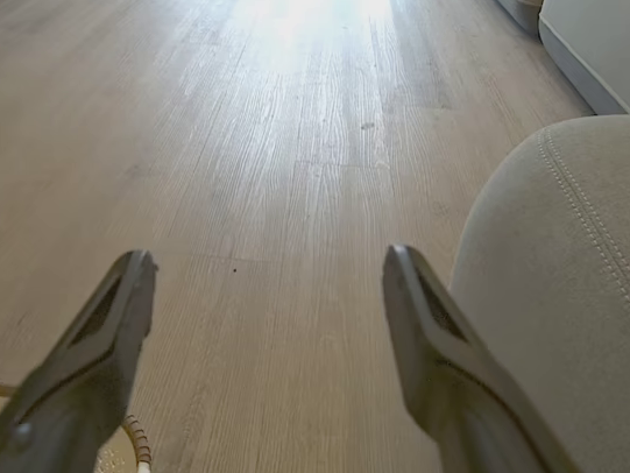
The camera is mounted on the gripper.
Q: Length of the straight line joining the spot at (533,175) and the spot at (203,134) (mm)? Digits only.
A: 790
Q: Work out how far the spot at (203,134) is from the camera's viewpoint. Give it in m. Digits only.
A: 1.145
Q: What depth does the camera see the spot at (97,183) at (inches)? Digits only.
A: 38.7
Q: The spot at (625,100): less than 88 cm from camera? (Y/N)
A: N
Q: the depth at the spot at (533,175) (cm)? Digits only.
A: 48.3
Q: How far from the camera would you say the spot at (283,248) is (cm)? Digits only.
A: 88.9
